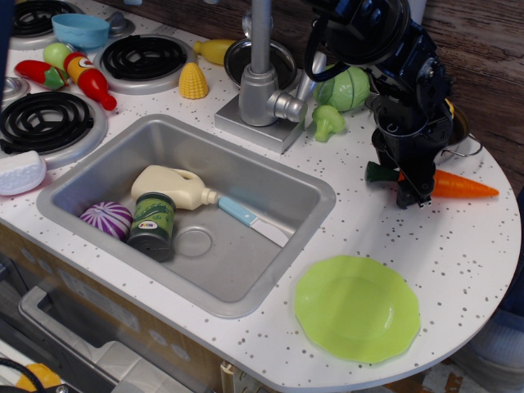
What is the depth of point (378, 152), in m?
0.490
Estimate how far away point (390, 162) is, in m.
0.506
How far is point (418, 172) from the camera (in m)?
0.427
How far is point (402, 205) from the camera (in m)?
0.465
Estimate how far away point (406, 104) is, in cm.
36.9
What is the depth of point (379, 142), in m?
0.471
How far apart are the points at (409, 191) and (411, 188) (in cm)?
0.3
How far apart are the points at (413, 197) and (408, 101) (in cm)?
11.0
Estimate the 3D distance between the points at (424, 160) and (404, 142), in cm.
3.3
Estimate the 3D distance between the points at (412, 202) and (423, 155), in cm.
5.9
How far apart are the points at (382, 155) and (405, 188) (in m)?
0.063
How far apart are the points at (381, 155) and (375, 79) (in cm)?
13.0
